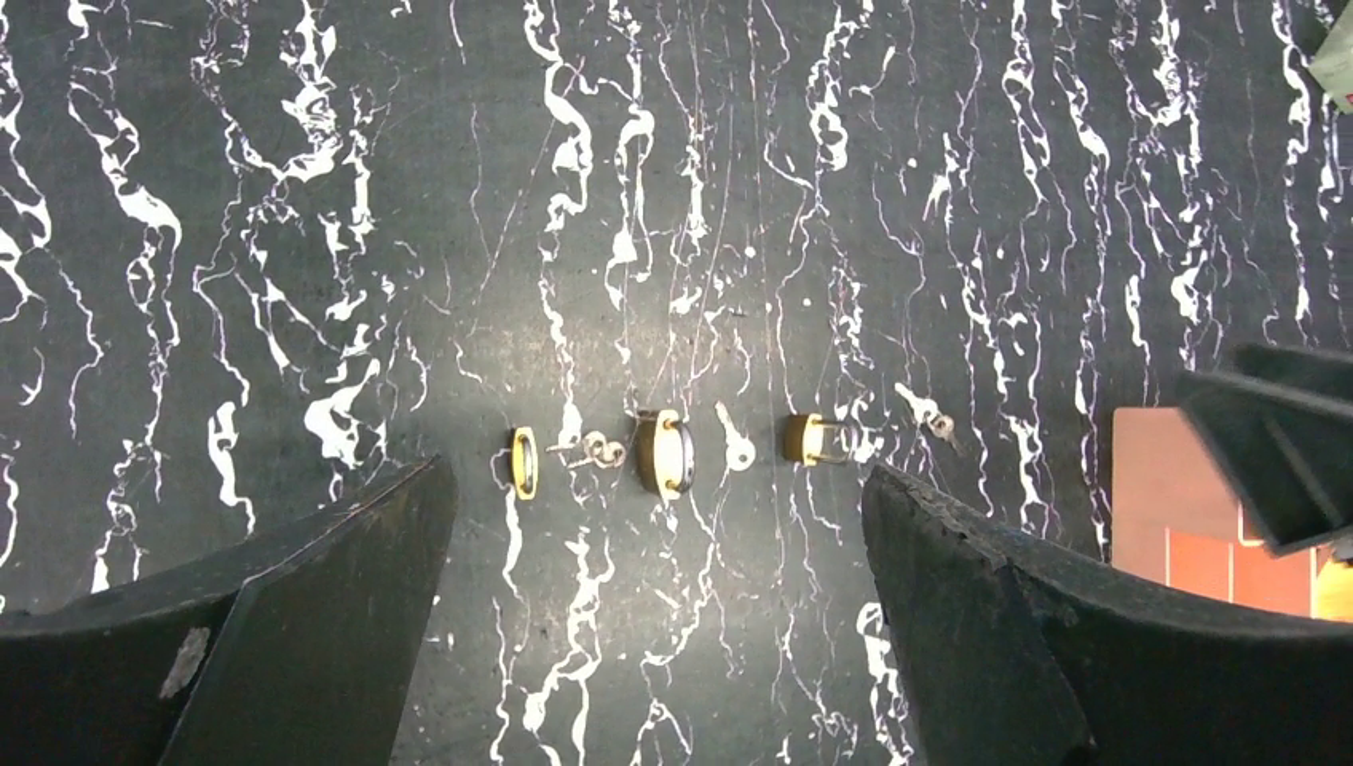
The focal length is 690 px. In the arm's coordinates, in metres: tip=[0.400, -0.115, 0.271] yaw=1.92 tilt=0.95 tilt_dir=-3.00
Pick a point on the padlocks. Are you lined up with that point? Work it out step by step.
Padlocks: at (664, 452)
Where the gripper would land if it went straight down: (534, 440)
Error right in the image ≈ 0.065 m
Error up in the image ≈ -0.005 m
Image right, in the arm's axes = (cos(yaw), sin(yaw)) = (cos(1.92), sin(1.92)) = (-0.342, 0.940)
Image up, in the arm's axes = (-sin(yaw), cos(yaw)) = (-0.940, -0.342)
Move = error right × image right + error up × image up = 0.065 × (-0.342, 0.940) + (-0.005) × (-0.940, -0.342) = (-0.018, 0.063) m
New position = tip + move = (0.400, -0.115) + (-0.018, 0.063) = (0.382, -0.052) m
Distance to move = √((-0.018)² + 0.063²) = 0.066 m
Lined up (within 0.02 m)? 0.066 ≥ 0.02, so no
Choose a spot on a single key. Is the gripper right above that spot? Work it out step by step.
Single key: at (736, 439)
Where the gripper would land if it went straight down: (534, 440)
Error right in the image ≈ 0.122 m
Error up in the image ≈ 0.001 m
Image right, in the arm's axes = (cos(yaw), sin(yaw)) = (cos(1.92), sin(1.92)) = (-0.342, 0.940)
Image up, in the arm's axes = (-sin(yaw), cos(yaw)) = (-0.940, -0.342)
Move = error right × image right + error up × image up = 0.122 × (-0.342, 0.940) + 0.001 × (-0.940, -0.342) = (-0.043, 0.114) m
New position = tip + move = (0.400, -0.115) + (-0.043, 0.114) = (0.357, -0.001) m
Distance to move = √((-0.043)² + 0.114²) = 0.122 m
Lined up (within 0.02 m)? 0.122 ≥ 0.02, so no
